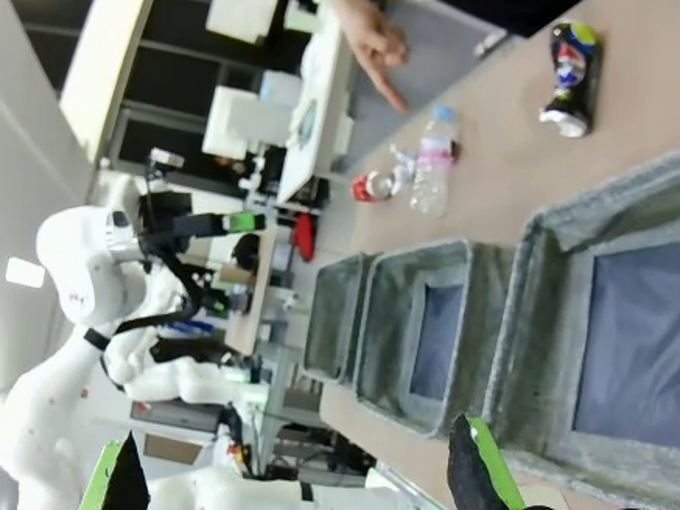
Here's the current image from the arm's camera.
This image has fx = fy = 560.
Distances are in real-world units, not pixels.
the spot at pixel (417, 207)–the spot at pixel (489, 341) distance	39 centimetres
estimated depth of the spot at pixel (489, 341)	58 centimetres
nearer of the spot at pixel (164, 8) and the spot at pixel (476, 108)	the spot at pixel (476, 108)
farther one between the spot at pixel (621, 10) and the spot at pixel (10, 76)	the spot at pixel (10, 76)
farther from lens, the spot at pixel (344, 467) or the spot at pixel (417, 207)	the spot at pixel (344, 467)
